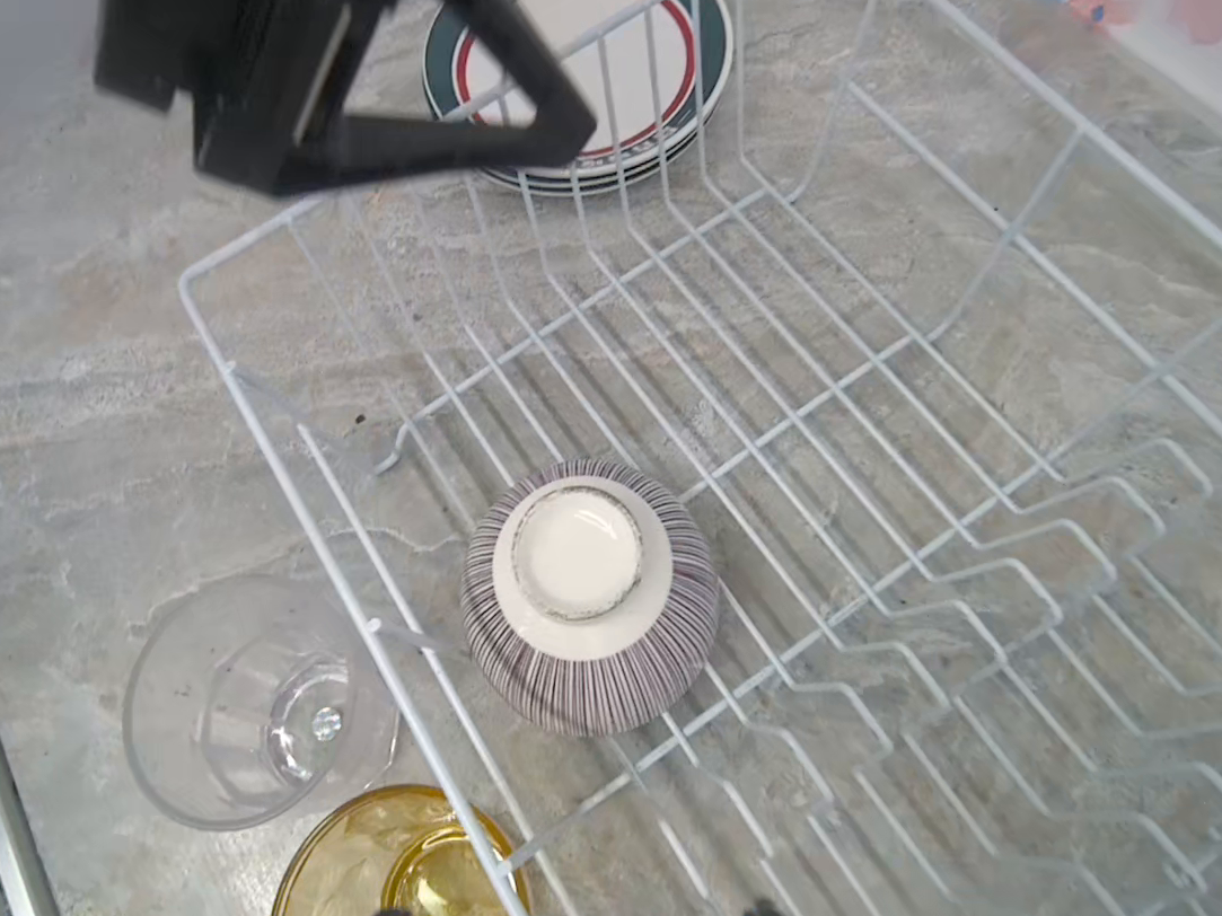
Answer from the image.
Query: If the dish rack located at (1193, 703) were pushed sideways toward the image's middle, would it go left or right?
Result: Left
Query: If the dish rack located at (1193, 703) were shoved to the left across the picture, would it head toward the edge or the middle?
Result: The middle
